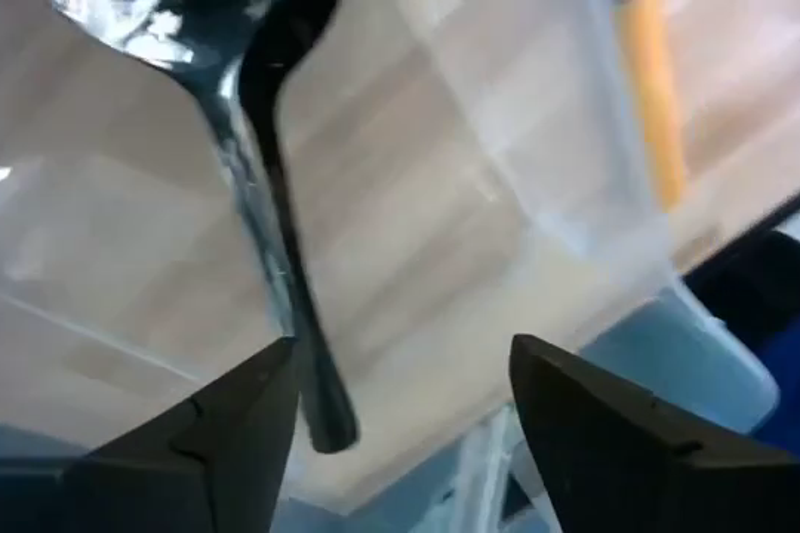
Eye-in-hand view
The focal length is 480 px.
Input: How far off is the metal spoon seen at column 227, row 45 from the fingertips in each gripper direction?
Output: left 0.037 m, then up 0.065 m, then forward 0.008 m
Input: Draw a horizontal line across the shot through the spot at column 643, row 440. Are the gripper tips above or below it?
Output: above
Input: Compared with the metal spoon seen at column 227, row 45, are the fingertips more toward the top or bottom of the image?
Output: bottom
